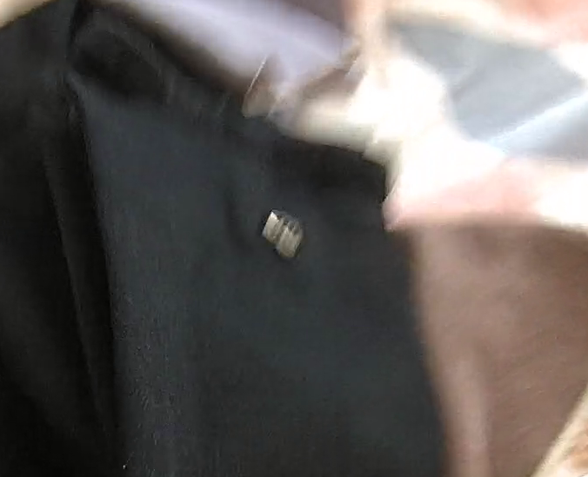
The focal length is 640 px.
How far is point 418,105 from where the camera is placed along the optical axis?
36.8 cm

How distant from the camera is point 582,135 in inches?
14.07

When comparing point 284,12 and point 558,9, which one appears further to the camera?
point 558,9

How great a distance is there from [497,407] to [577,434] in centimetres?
4.4

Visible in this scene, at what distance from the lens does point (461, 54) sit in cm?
39.8

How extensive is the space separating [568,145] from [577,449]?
174 mm

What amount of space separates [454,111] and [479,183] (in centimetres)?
6.2

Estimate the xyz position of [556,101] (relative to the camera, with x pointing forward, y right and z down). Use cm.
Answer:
(37.6, 16.5, -8.9)

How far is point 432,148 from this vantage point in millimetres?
345

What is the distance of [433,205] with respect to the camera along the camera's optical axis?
311 mm

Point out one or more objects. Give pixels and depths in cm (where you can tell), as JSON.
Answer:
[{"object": "small metal button", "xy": [282, 230]}, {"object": "brown garment", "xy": [519, 327], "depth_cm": 28.1}, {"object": "grey-lilac cloth", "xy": [242, 14]}]

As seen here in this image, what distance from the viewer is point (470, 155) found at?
34.5cm

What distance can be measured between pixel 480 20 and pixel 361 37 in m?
0.092

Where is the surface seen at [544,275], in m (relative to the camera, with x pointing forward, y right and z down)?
(0.294, 0.120, 0.013)

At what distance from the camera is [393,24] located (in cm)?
39.9

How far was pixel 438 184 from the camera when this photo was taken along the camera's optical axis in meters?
0.324
